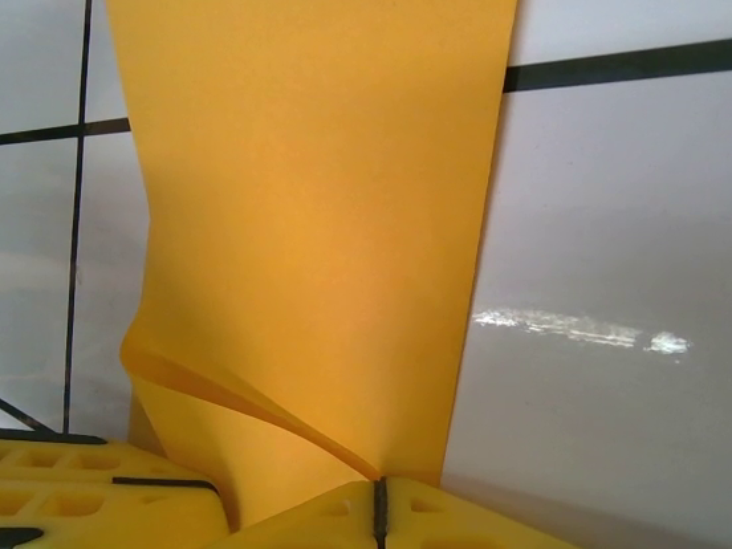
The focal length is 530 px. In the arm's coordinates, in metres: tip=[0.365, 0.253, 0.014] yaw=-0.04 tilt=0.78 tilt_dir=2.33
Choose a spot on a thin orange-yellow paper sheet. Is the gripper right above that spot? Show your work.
Thin orange-yellow paper sheet: at (313, 127)
Where the gripper would land: (392, 504)
Gap right in the image: about -0.012 m
Gap up in the image: about 0.072 m
Image right, in the arm's axes = (cos(yaw), sin(yaw)) = (cos(-0.04), sin(-0.04)) = (0.999, -0.040)
Image up, in the arm's axes = (-sin(yaw), cos(yaw)) = (0.040, 0.999)
Move = gap right * image right + gap up * image up = -0.012 * (0.999, -0.040) + 0.072 * (0.040, 0.999) = (-0.009, 0.072) m
Goal = tip + move = (0.365, 0.253) + (-0.009, 0.072) = (0.356, 0.325) m
Distance to move = sqrt((-0.009)^2 + 0.072^2) = 0.073 m
Lined up (within 0.02 m)? 0.073 >= 0.02, so no
